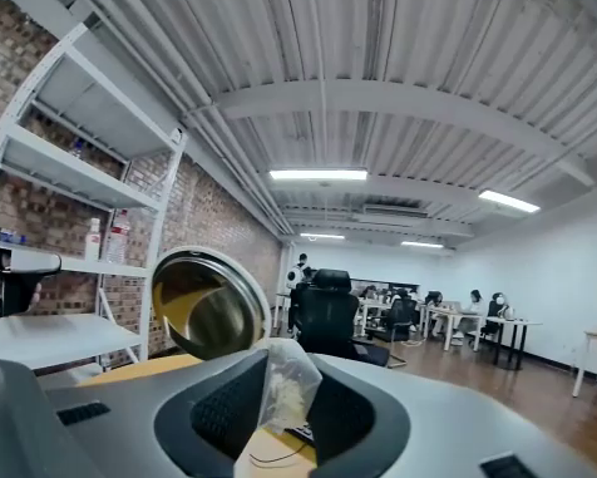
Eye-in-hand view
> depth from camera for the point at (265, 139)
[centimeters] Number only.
251
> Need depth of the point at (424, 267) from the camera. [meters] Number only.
4.29
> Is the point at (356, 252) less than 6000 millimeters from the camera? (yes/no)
yes
